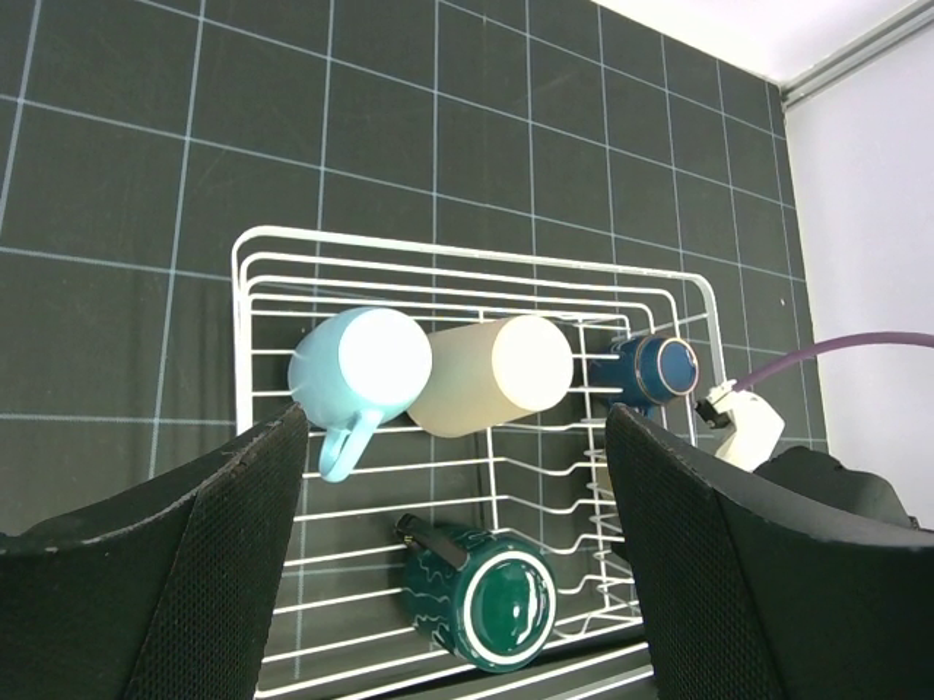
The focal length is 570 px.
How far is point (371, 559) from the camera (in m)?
0.441
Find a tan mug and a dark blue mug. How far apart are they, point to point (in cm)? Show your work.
Tan mug: at (504, 371), depth ≈ 34.5 cm
Dark blue mug: at (653, 368), depth ≈ 47.4 cm
Difference in the image plane ≈ 13.2 cm
Depth difference = 47.4 - 34.5 = 12.9 cm
Straight-line distance = sqrt(difference in the image plane^2 + depth difference^2) = sqrt(13.2^2 + 12.9^2) = 18.5 cm
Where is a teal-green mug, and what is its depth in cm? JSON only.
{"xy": [477, 591], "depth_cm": 36.0}
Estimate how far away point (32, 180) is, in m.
0.384
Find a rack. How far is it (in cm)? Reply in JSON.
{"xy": [523, 477], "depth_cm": 51.7}
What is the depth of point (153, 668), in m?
0.077
